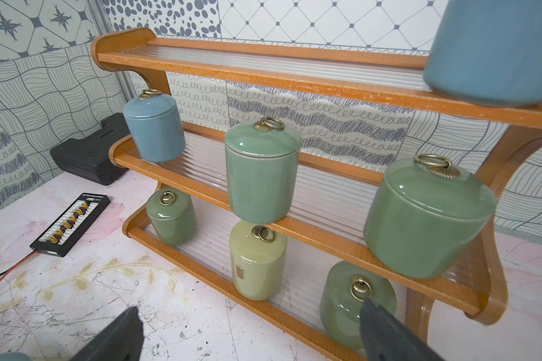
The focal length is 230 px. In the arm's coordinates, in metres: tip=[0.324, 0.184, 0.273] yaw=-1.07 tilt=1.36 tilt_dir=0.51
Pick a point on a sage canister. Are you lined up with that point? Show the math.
Sage canister: pixel (342, 316)
Spot straight below the gripper: below the image
Gap right in the image ≈ 0.098 m
Gap up in the image ≈ 0.073 m
Image right, in the arm's axes = (cos(yaw), sin(yaw)) = (cos(-1.07), sin(-1.07)) = (0.480, -0.877)
Image up, in the arm's axes = (-sin(yaw), cos(yaw)) = (0.877, 0.480)
Move = gap right · image right + gap up · image up = 0.098 · (0.480, -0.877) + 0.073 · (0.877, 0.480) = (0.111, -0.051) m
New position = tip + move = (0.324, 0.184) + (0.111, -0.051) = (0.435, 0.133) m
Distance to move = √(0.111² + (-0.051)²) = 0.122 m
Lined up (within 0.02 m)? 0.122 ≥ 0.02, so no
